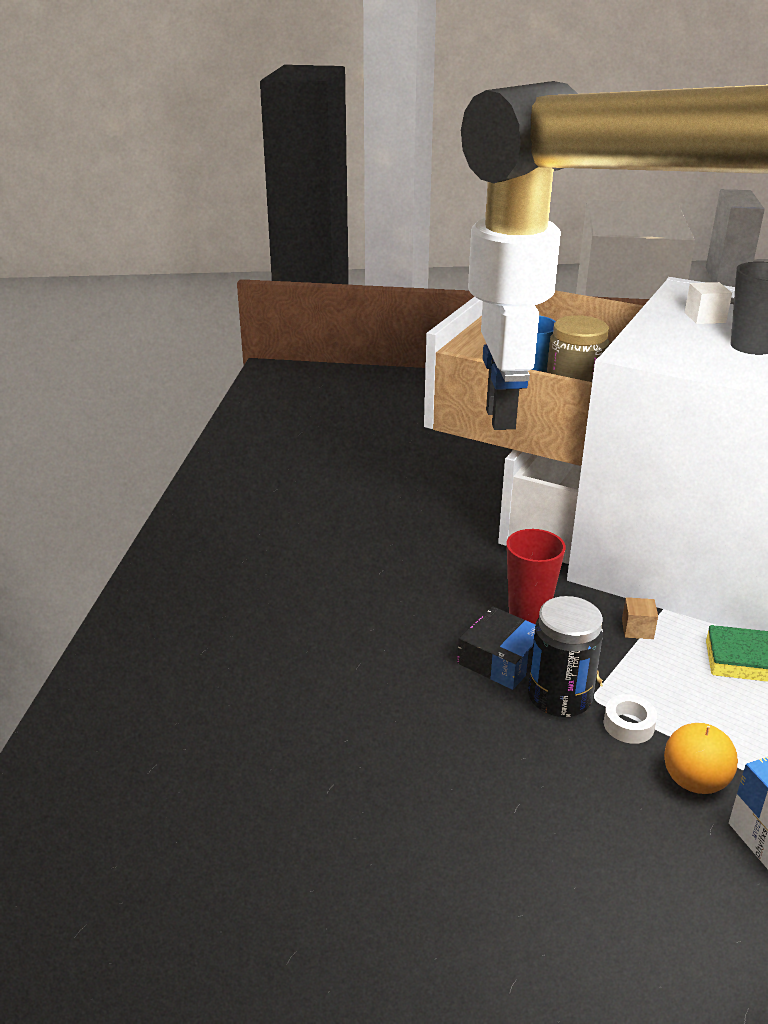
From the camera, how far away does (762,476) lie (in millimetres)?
1033

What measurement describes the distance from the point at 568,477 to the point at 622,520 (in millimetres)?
275

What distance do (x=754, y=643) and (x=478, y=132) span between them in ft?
2.166

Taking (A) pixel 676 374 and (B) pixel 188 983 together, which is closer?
(B) pixel 188 983

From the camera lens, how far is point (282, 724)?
1008 mm

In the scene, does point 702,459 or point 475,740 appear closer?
point 475,740

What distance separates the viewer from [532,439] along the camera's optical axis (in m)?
1.169

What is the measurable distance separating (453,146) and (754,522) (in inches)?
129.33

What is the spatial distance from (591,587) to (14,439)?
217.9 cm

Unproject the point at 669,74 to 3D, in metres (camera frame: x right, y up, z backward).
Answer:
(1.147, 1.758, -3.902)

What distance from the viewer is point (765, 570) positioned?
1.084 meters

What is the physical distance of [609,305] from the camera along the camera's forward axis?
1328mm

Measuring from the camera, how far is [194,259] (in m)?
4.133

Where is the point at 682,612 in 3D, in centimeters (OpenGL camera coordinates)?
(35.7, -12.0, -116.2)

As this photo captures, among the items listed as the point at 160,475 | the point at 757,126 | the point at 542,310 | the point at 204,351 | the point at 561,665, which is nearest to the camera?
the point at 757,126

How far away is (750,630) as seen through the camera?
3.611ft

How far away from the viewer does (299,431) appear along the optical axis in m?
1.560
